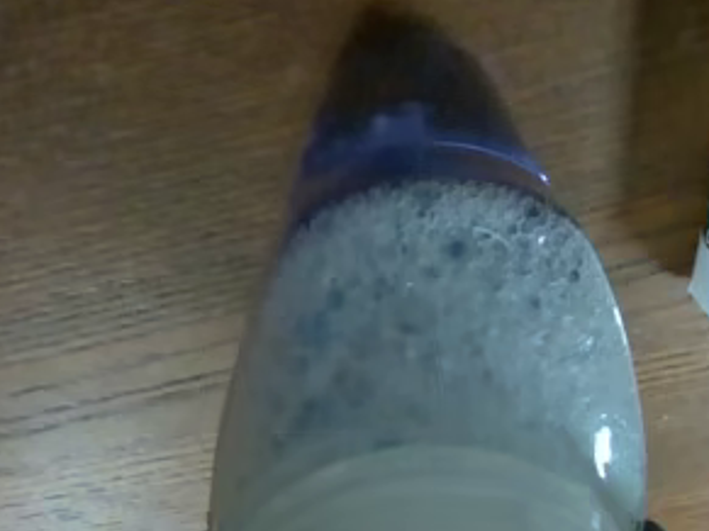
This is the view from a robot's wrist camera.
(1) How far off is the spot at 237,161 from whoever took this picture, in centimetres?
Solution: about 18 cm
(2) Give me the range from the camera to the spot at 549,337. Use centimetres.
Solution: about 8 cm
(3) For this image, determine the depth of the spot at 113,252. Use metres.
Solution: about 0.19 m
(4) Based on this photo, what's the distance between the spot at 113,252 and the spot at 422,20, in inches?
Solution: about 3 in
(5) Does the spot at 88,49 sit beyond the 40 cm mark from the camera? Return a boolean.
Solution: false
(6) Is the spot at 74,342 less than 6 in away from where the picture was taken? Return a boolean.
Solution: false
